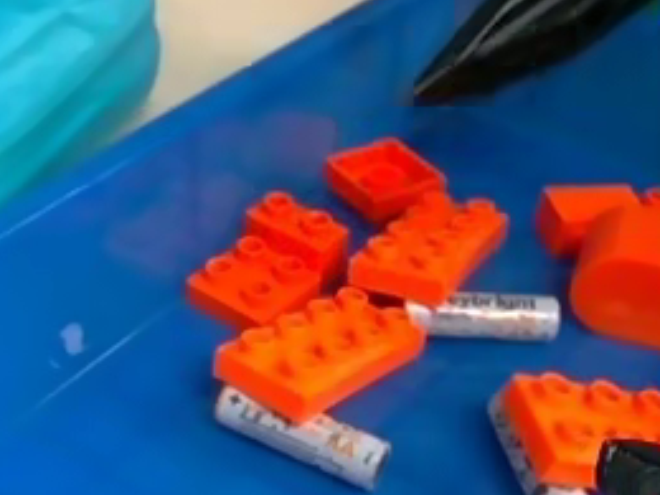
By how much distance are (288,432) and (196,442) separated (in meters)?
0.03

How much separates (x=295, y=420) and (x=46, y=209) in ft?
0.27

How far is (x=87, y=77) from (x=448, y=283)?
0.440 feet

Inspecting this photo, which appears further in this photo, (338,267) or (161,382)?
(338,267)

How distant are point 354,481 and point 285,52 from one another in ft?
0.48

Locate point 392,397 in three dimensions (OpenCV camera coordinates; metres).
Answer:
(0.017, 0.043, 0.287)

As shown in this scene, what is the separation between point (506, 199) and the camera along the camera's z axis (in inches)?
14.77

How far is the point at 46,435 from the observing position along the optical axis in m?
0.26

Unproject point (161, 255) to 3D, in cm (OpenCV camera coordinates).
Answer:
(-5.1, 0.2, 29.9)

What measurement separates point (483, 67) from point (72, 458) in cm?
14.6

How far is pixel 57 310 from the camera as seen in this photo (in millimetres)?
265

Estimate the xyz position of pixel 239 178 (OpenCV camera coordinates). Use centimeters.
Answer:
(-2.9, -2.1, 32.2)

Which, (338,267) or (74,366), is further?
(338,267)

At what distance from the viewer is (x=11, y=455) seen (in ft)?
0.83

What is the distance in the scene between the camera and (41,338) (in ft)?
0.86

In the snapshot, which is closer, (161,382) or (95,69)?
(161,382)

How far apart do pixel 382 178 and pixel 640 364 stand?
0.11m

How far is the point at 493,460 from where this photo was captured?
0.27 m

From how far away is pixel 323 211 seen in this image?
0.32m

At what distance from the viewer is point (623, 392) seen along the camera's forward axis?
10.68 inches

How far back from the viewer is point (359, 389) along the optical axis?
0.29 meters
